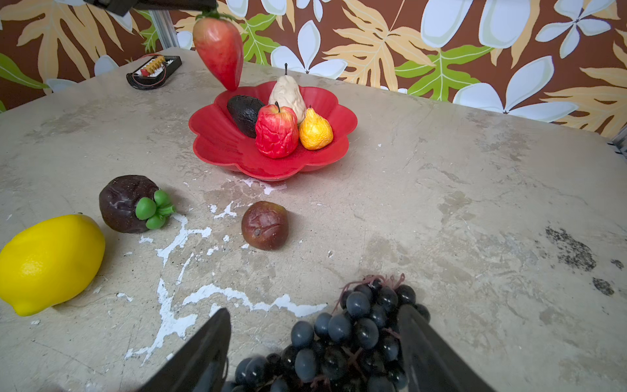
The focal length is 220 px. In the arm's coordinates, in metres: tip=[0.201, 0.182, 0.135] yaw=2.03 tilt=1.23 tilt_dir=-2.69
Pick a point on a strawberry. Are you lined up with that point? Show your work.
Strawberry: pixel (219, 51)
Where the gripper would land if lowered vertically: (309, 358)
Gap right in the image: about -0.102 m
Gap up in the image: about 0.252 m
Image right, in the arm's axes = (cos(yaw), sin(yaw)) = (cos(2.03), sin(2.03)) = (-0.443, 0.896)
Image up, in the arm's axes = (-sin(yaw), cos(yaw)) = (-0.896, -0.443)
Move = gap right * image right + gap up * image up = -0.102 * (-0.443, 0.896) + 0.252 * (-0.896, -0.443) = (-0.181, -0.203) m
Goal = tip + move = (0.201, 0.182) + (-0.181, -0.203) = (0.020, -0.021) m
Distance to move = sqrt((-0.181)^2 + (-0.203)^2) = 0.272 m
Lined up (within 0.02 m)? 0.272 >= 0.02, so no
